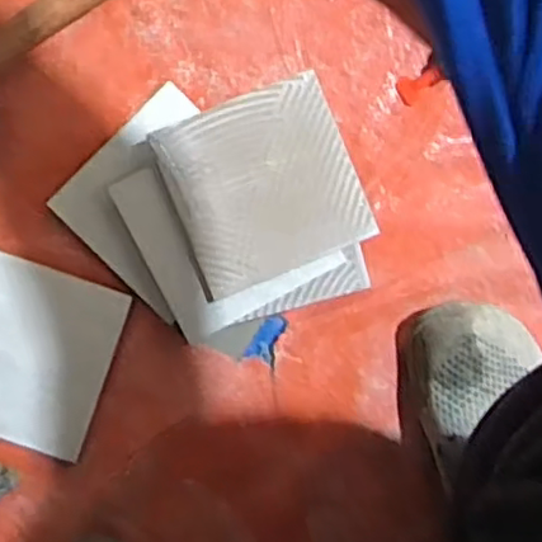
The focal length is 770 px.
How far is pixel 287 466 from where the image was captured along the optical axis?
69.5cm

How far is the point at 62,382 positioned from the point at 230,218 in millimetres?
204

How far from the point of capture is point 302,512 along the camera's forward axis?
2.296ft

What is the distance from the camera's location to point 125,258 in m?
0.657

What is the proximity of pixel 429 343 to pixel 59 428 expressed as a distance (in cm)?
32.2

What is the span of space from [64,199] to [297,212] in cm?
19.9

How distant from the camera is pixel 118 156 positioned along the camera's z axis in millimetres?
642

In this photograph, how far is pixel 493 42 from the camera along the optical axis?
268 mm

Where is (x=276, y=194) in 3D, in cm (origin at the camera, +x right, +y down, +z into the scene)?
(0.4, -6.3, 63.4)

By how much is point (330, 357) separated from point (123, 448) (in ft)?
0.641

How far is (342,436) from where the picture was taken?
2.263 ft

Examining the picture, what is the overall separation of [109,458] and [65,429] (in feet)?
0.151

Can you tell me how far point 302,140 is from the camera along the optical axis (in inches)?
24.83

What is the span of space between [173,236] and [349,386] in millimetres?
201

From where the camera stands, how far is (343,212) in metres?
0.638

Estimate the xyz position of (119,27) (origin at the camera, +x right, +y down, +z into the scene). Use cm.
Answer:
(-13.2, -21.3, 65.7)

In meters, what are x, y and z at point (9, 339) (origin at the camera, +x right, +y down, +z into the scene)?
(-0.224, 0.057, 0.671)

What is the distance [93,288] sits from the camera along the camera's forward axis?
0.670 meters
